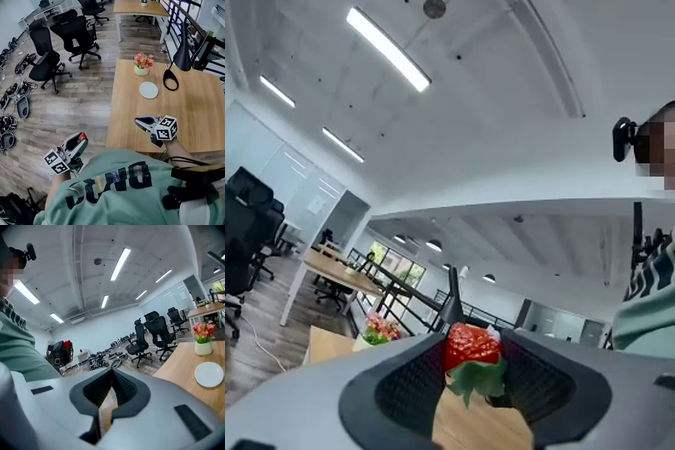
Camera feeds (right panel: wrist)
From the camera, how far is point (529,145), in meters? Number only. 2.074
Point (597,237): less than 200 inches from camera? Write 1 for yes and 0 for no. 1
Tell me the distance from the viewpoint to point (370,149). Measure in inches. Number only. 199.4
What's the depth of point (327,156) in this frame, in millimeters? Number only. 4472
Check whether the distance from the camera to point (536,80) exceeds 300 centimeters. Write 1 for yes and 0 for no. 0
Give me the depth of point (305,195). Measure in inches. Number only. 164.8
